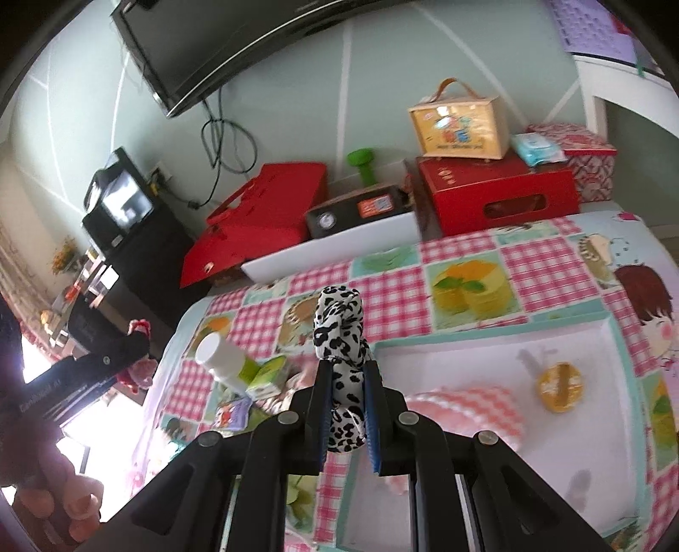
Of the black-and-white spotted scrunchie at pixel <340, 340> and the white-capped bottle at pixel <222, 355>, the one farther from the camera is the white-capped bottle.
From the viewpoint of this photo, the green carton at pixel <267, 373> is 0.322 m away.
Comparing the checked tablecloth at pixel <547, 263> and the spot at <231, 146>, the smaller distance from the camera belongs to the checked tablecloth at pixel <547, 263>.
In camera coordinates, the spot at <543, 453> has a depth of 0.155 m.
Comparing how far the spot at <469, 285> and the white tray at pixel <476, 348> are from the camera, the farther is the spot at <469, 285>.
The spot at <161, 416> sits 0.390 m from the camera.
